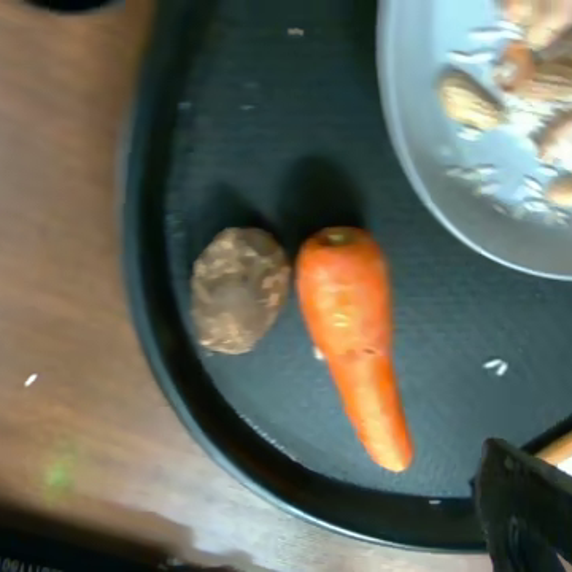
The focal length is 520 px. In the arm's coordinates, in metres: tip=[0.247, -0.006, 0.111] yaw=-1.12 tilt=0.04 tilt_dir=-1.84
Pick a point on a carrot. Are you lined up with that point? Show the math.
Carrot: pixel (356, 343)
Spot straight below the gripper: (217, 244)
Offset right in the image ≈ 0.052 m
Offset up in the image ≈ -0.033 m
Image right, in the arm's axes = (cos(yaw), sin(yaw)) = (cos(-1.12), sin(-1.12)) = (0.436, -0.900)
Image up, in the arm's axes = (-sin(yaw), cos(yaw)) = (0.900, 0.436)
Move = offset right * image right + offset up * image up = 0.052 * (0.436, -0.900) + (-0.033) * (0.900, 0.436) = (-0.007, -0.061) m
Target = tip + move = (0.247, -0.006) + (-0.007, -0.061) = (0.240, -0.067) m
Distance to move = sqrt((-0.007)^2 + (-0.061)^2) = 0.061 m
Lined up (within 0.02 m)? 0.061 >= 0.02, so no
